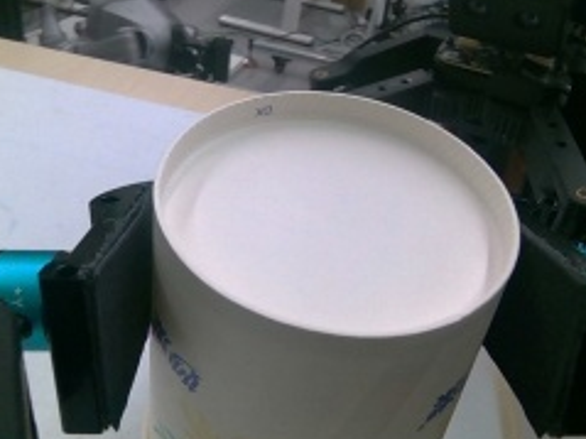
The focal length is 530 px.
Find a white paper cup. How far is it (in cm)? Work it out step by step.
Location: (337, 231)
Edge pixels: (155, 297), (491, 311)
Apparent span = sqrt((491 - 155)^2 + (311 - 297)^2) = 336 px
Actual span ≈ 5.2 cm
Depth = focal length * actual span / apparent span = 530 * 5.2 / 336 = 8.2 cm
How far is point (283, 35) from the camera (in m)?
2.61
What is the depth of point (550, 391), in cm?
8.0
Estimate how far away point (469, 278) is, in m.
0.08
